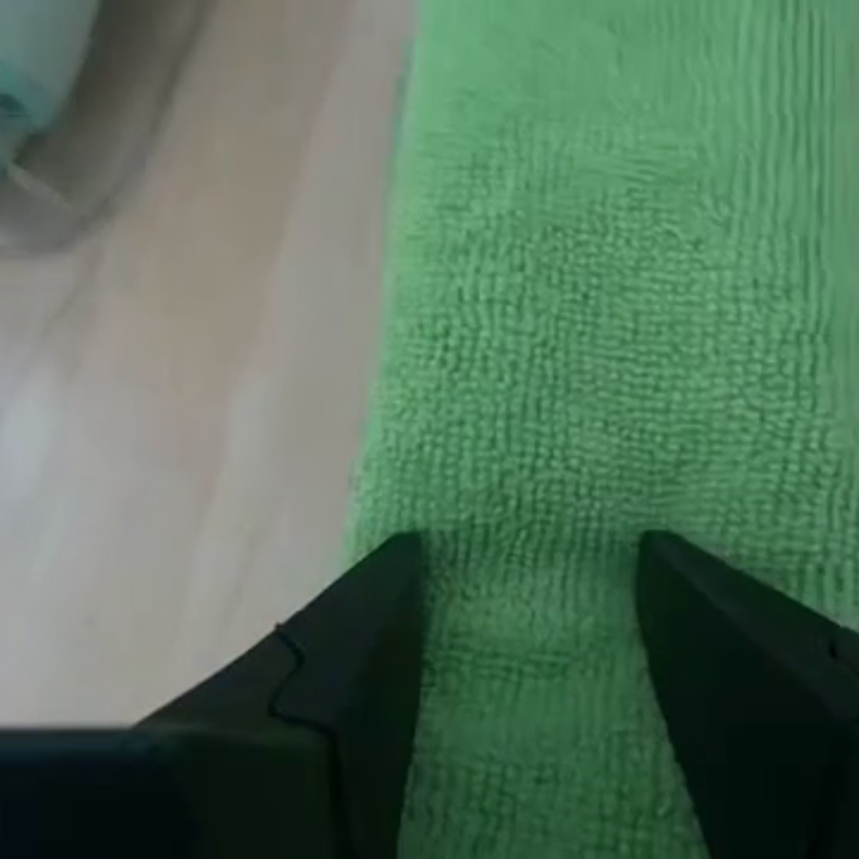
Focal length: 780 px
jaws-to-green cloth @ (626, 392) translation ... Right by 14 mm / up by 22 mm / forward by 16 mm
